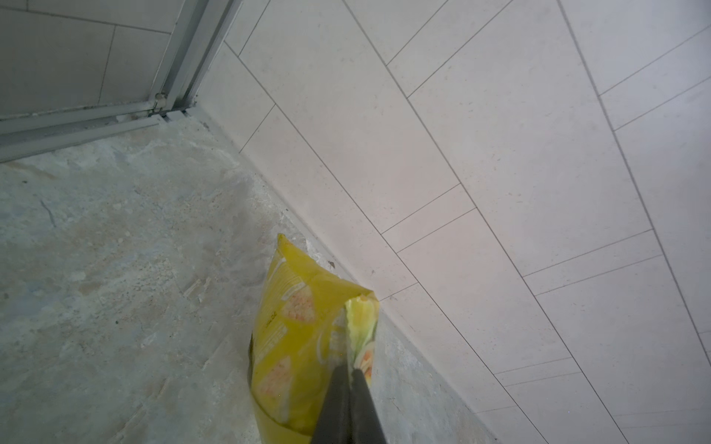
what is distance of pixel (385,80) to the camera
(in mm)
300
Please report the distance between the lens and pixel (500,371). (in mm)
463
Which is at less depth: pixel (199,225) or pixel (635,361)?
pixel (199,225)
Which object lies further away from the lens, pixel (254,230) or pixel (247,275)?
pixel (254,230)
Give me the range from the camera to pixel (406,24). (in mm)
272
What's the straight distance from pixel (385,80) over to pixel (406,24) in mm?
54
